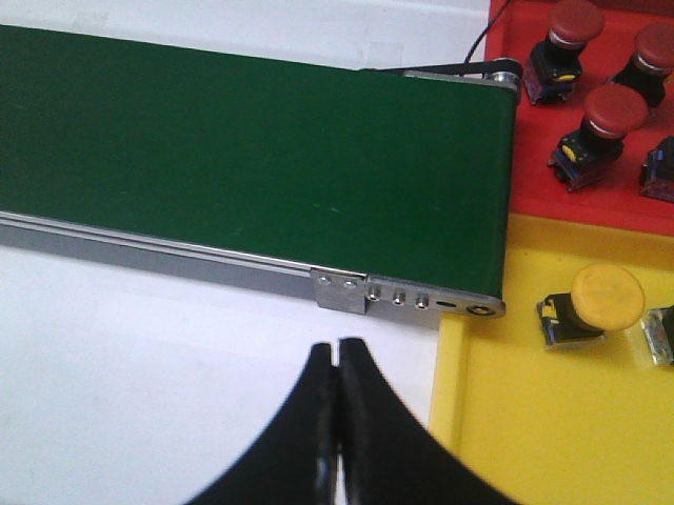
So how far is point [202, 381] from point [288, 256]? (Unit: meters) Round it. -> approx. 0.11 m
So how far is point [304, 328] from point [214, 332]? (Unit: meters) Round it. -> approx. 0.06 m
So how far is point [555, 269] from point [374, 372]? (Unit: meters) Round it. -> approx. 0.31 m
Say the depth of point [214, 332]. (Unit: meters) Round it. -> approx. 0.36 m
